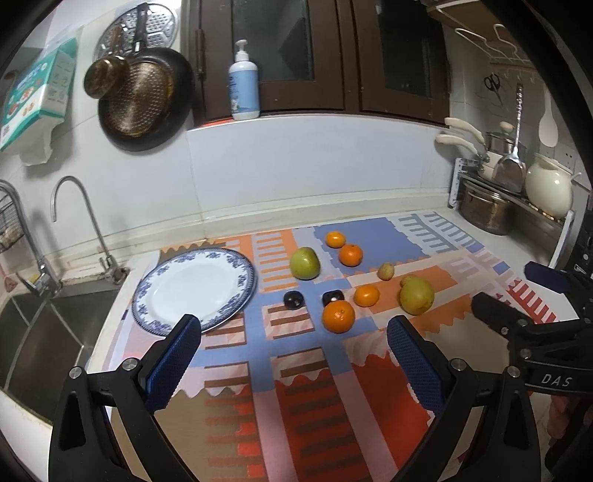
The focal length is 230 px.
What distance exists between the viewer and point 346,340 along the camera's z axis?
0.26m

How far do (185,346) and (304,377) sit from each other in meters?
0.17

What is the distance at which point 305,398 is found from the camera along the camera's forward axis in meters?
0.20

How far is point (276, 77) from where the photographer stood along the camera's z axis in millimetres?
410

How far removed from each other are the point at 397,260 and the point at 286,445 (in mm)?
344

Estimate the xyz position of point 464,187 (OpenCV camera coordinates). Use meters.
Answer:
(0.492, -0.186, 0.500)

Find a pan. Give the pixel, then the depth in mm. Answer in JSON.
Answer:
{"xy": [141, 108], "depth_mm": 288}

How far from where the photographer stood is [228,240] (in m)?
0.47

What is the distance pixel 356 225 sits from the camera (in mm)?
504

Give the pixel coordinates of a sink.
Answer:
(33,334)

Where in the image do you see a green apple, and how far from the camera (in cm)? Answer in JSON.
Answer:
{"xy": [304, 262], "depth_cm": 33.5}

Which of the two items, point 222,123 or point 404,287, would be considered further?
point 222,123

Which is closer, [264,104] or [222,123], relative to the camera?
[222,123]

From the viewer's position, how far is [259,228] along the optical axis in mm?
509

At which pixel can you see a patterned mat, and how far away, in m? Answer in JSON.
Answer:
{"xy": [281, 371], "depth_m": 0.225}

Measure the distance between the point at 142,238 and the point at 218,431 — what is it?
0.45 meters

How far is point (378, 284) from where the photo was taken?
0.34m

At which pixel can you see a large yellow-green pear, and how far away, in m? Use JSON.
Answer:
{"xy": [417, 296], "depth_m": 0.258}

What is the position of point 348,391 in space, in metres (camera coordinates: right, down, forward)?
(0.056, 0.143, 0.197)

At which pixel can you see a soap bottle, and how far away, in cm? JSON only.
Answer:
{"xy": [244, 85], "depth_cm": 35.8}

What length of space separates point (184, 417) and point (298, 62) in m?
0.67

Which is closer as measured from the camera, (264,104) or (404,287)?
(404,287)

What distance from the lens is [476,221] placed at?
478 millimetres
